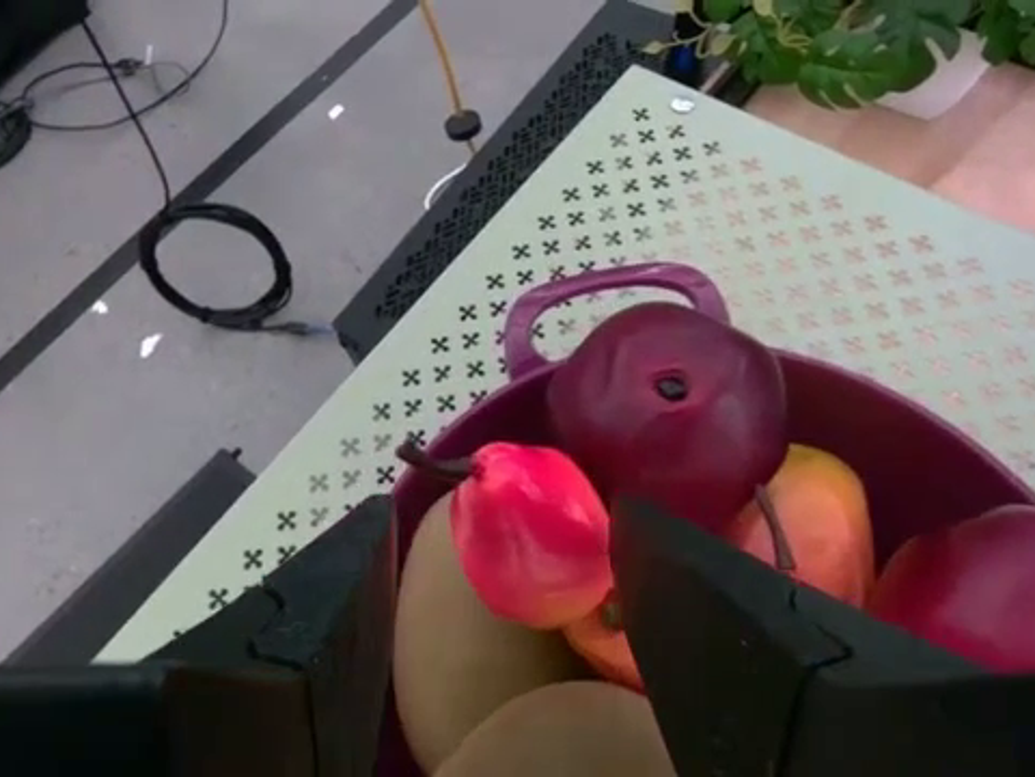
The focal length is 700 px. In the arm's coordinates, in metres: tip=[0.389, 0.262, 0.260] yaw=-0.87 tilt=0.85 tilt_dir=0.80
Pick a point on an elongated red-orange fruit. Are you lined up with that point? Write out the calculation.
Elongated red-orange fruit: pixel (535, 529)
Going straight down, the gripper lands at: (499, 518)
Error right in the image: about 0.005 m
Error up in the image: about -0.003 m
Image right, in the arm's axes = (cos(yaw), sin(yaw)) = (cos(-0.87), sin(-0.87)) = (0.645, -0.764)
Image up, in the arm's axes = (-sin(yaw), cos(yaw)) = (0.764, 0.645)
Move = error right * image right + error up * image up = 0.005 * (0.645, -0.764) + (-0.003) * (0.764, 0.645) = (0.001, -0.006) m
Goal = tip + move = (0.389, 0.262) + (0.001, -0.006) = (0.390, 0.256) m
Distance to move = sqrt(0.001^2 + (-0.006)^2) = 0.006 m
Lined up (within 0.02 m)? 0.006 < 0.02, so yes
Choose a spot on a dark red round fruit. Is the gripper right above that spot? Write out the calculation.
Dark red round fruit: pixel (667, 411)
Going straight down, the gripper lands at: (499, 518)
Error right in the image: about 0.028 m
Error up in the image: about 0.018 m
Image right, in the arm's axes = (cos(yaw), sin(yaw)) = (cos(-0.87), sin(-0.87)) = (0.645, -0.764)
Image up, in the arm's axes = (-sin(yaw), cos(yaw)) = (0.764, 0.645)
Move = error right * image right + error up * image up = 0.028 * (0.645, -0.764) + 0.018 * (0.764, 0.645) = (0.032, -0.010) m
Goal = tip + move = (0.389, 0.262) + (0.032, -0.010) = (0.421, 0.252) m
Distance to move = sqrt(0.032^2 + (-0.010)^2) = 0.034 m
Lined up (within 0.02 m)? 0.034 >= 0.02, so no
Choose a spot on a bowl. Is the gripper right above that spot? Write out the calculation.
Bowl: pixel (947, 441)
Going straight down, the gripper lands at: (499, 518)
Error right in the image: about 0.090 m
Error up in the image: about 0.023 m
Image right, in the arm's axes = (cos(yaw), sin(yaw)) = (cos(-0.87), sin(-0.87)) = (0.645, -0.764)
Image up, in the arm's axes = (-sin(yaw), cos(yaw)) = (0.764, 0.645)
Move = error right * image right + error up * image up = 0.090 * (0.645, -0.764) + 0.023 * (0.764, 0.645) = (0.076, -0.054) m
Goal = tip + move = (0.389, 0.262) + (0.076, -0.054) = (0.465, 0.208) m
Distance to move = sqrt(0.076^2 + (-0.054)^2) = 0.093 m
Lined up (within 0.02 m)? 0.093 >= 0.02, so no
